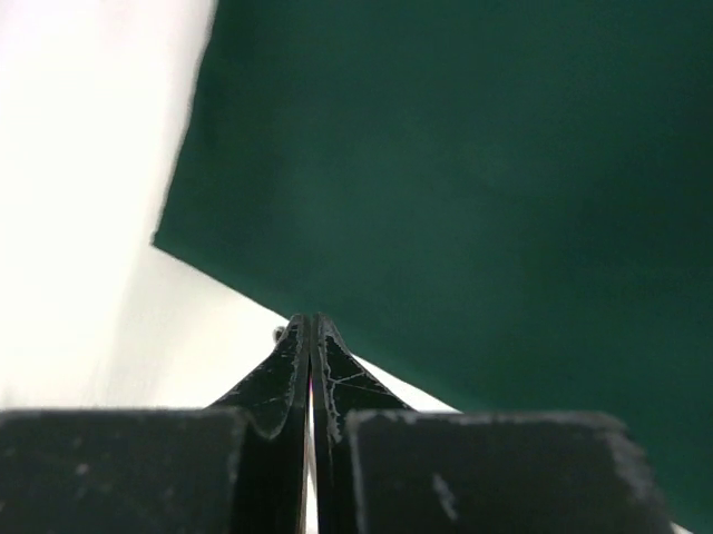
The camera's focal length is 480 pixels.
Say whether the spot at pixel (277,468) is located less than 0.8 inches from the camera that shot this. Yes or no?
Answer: no
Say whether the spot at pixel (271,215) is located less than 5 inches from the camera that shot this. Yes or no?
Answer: no
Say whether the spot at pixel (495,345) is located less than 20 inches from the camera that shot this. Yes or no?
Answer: yes
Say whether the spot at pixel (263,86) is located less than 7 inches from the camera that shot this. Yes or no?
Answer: no
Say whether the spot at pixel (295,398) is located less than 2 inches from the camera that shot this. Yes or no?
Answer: no
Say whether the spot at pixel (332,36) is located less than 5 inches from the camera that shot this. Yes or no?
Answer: no
